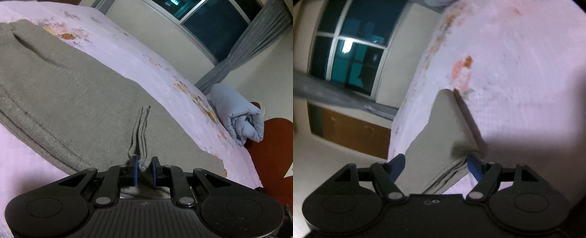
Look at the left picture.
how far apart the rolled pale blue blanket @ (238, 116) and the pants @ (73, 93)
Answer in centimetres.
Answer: 109.2 centimetres
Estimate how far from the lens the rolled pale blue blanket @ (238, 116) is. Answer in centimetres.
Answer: 92.0 centimetres
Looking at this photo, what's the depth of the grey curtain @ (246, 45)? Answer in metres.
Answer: 1.363 metres
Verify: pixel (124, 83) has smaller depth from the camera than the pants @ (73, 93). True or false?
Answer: false
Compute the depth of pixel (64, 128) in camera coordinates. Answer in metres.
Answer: 0.125 metres
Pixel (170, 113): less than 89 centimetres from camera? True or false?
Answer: true
